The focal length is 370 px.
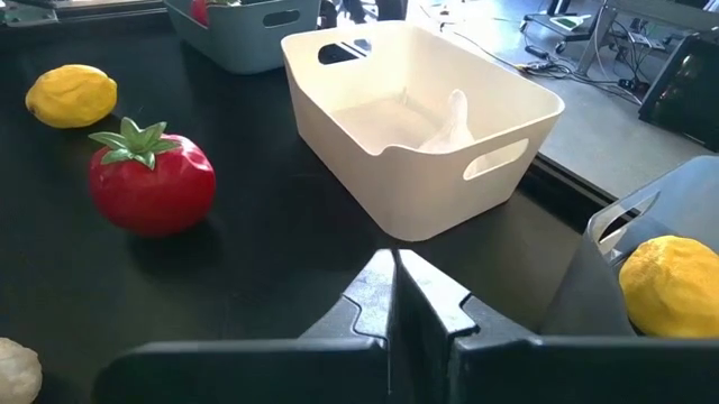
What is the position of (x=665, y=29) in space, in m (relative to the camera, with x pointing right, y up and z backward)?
(1.904, 1.108, -2.324)

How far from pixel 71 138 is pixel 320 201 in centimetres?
23.0

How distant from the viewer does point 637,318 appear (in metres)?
0.202

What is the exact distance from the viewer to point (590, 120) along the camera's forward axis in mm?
2117

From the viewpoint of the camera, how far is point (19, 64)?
40.3 cm

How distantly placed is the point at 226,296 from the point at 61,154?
0.210 metres

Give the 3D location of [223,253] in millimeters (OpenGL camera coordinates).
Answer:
(-94, -33, -239)

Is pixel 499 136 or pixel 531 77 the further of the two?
pixel 531 77

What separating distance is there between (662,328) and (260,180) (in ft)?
0.899

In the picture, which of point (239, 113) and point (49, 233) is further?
point (239, 113)

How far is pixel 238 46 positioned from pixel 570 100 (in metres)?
2.427

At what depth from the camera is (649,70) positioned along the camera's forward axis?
2.412 m

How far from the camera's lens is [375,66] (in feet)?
1.210

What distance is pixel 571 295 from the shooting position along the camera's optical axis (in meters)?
0.176

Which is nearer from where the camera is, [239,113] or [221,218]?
[221,218]

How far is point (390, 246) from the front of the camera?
25.4 cm

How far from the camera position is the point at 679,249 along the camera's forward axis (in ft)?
0.647
